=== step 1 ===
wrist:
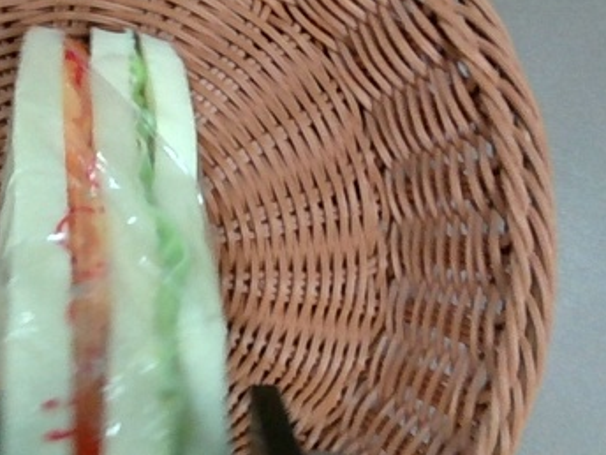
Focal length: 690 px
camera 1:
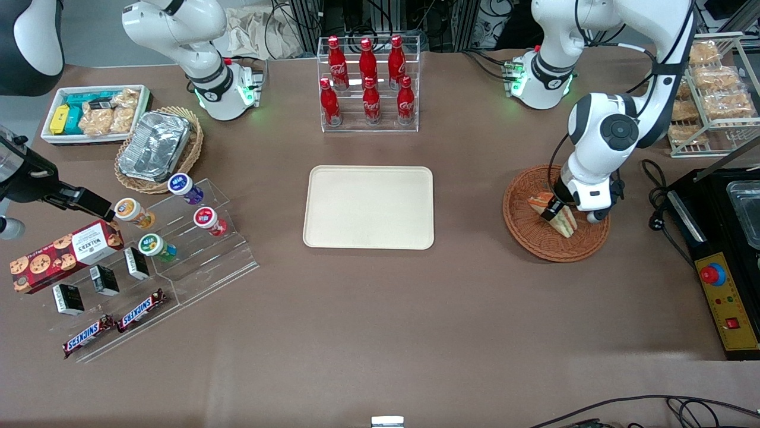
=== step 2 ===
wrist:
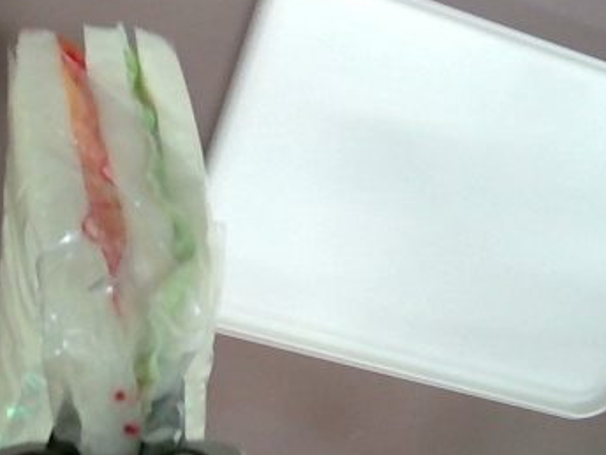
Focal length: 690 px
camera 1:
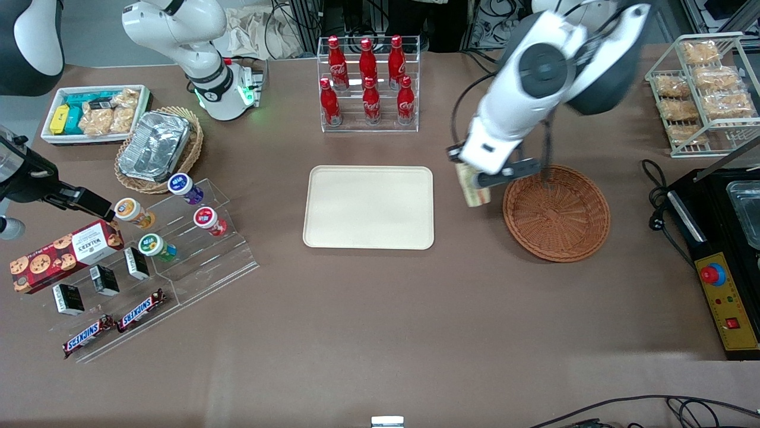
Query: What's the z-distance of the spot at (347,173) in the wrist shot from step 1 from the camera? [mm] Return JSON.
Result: {"value_mm": 237}
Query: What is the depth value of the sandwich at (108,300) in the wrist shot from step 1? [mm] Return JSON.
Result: {"value_mm": 155}
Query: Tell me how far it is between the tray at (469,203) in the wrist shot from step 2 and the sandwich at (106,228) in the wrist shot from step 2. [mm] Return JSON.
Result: {"value_mm": 408}
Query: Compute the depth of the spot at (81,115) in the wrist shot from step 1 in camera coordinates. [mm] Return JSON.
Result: {"value_mm": 167}
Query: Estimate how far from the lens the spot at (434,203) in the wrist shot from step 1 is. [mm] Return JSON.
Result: {"value_mm": 225}
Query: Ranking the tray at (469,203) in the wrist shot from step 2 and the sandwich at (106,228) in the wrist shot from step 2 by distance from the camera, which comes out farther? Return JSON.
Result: {"value": "tray"}
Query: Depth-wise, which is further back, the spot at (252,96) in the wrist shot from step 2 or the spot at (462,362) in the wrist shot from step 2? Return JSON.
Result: {"value": "spot at (462,362) in the wrist shot from step 2"}
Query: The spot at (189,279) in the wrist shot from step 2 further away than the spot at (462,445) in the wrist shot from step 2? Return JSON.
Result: {"value": false}
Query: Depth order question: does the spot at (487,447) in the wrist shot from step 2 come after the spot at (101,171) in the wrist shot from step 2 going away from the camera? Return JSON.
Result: {"value": true}
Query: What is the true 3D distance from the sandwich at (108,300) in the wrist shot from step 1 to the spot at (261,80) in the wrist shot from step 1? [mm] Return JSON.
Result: {"value_mm": 103}
